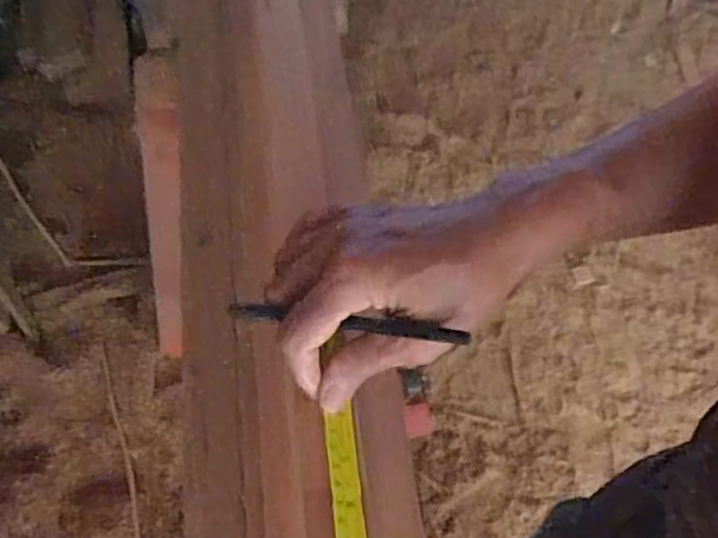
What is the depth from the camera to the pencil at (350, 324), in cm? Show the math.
Opposite edges: (230, 305), (471, 336)
Actual size parallel to the image plane ≈ 12.8 cm
Size in pixels = √((471 - 230)² + (336 - 305)²) = 243 px
Focal length ≈ 700 px
Depth = focal length × actual size / size in pixels = 700 × 12.8 / 243 = 36.9 cm
